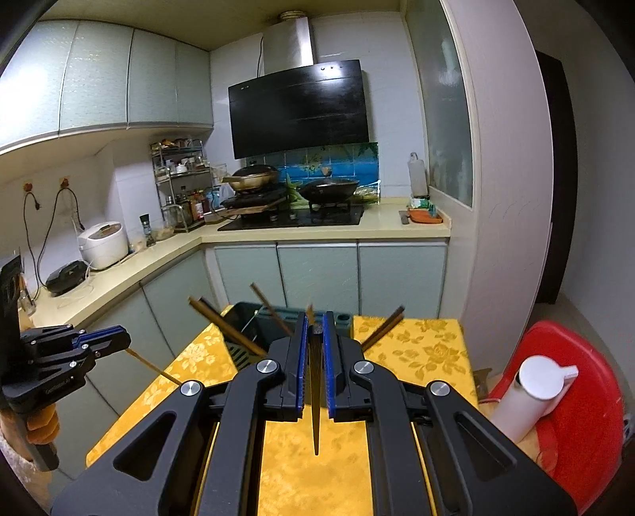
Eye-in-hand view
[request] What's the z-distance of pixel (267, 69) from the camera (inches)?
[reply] Around 45.3 inches
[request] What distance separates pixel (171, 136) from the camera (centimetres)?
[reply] Around 122.6 centimetres
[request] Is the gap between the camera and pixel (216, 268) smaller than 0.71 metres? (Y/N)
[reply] N
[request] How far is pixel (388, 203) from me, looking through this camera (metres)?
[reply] Around 1.420 metres
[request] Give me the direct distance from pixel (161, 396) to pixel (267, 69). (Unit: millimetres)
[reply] Around 1658 millimetres
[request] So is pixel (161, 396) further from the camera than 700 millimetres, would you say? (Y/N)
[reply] N
